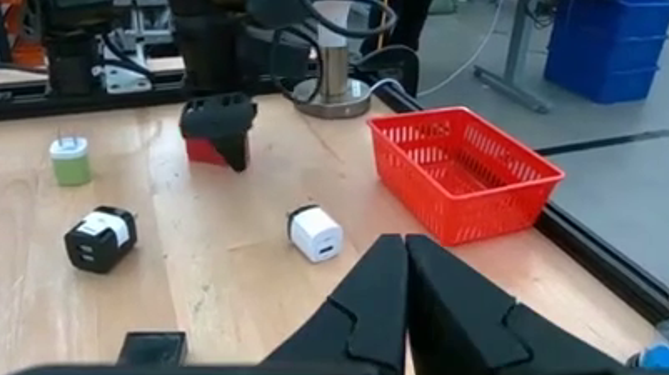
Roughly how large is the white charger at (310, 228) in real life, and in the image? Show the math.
True size ≈ 4.6 cm
Opposite edges: (293, 212), (336, 254)
Size in the image = √((336 - 293)² + (254 - 212)²) = 60 px
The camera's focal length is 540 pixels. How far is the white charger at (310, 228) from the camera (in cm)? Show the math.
Distance = focal length · true size / size in the image = 540 · 4.6 / 60 = 41.4 cm
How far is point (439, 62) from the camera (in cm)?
342.0
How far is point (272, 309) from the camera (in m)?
0.363
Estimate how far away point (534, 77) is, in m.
3.352
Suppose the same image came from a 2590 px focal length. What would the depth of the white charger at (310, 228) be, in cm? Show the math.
Distance = focal length · true size / size in the image = 2590 · 4.6 / 60 = 198.6 cm
